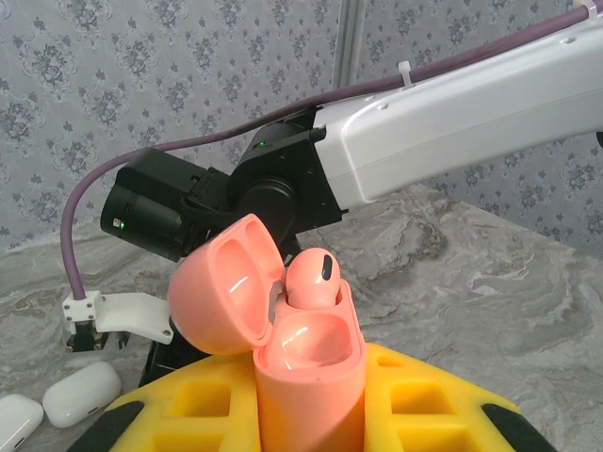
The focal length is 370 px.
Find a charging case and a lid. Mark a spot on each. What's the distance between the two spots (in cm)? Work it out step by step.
Charging case: at (89, 390), depth ≈ 33.2 cm
Lid: at (220, 287), depth ≈ 6.1 cm
Difference in the image plane ≈ 23.0 cm
Depth difference = 33.2 - 6.1 = 27.1 cm
Straight-line distance = sqrt(difference in the image plane^2 + depth difference^2) = sqrt(23.0^2 + 27.1^2) = 35.5 cm
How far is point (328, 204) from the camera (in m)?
0.227
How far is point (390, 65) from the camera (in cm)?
81.7
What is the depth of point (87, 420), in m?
0.328
